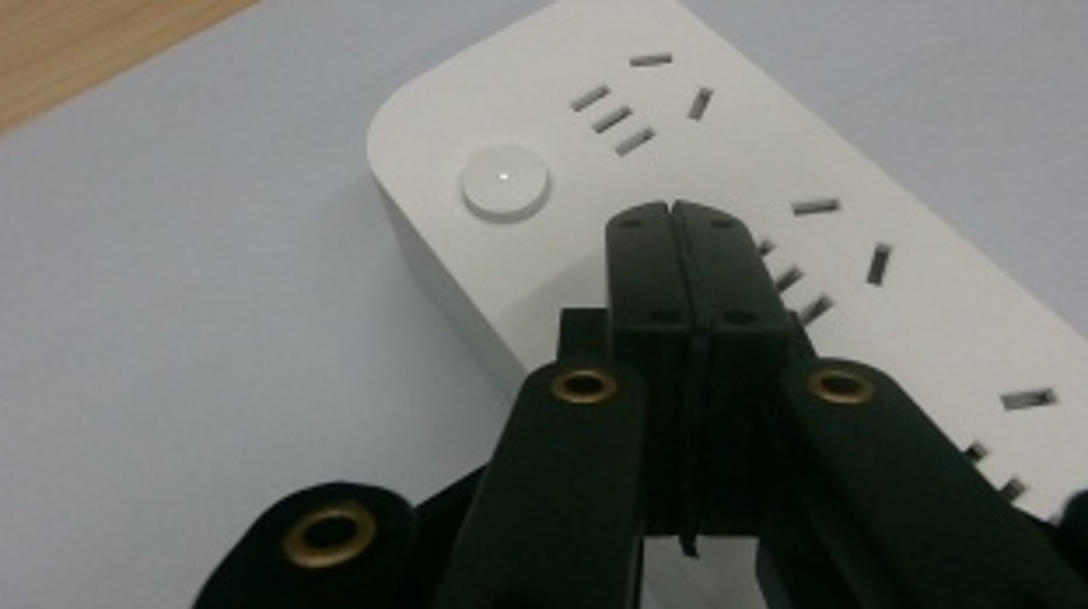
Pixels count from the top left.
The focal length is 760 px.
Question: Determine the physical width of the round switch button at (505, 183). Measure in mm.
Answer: Just about 14 millimetres.

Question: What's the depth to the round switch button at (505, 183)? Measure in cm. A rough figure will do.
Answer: Close to 13 centimetres.

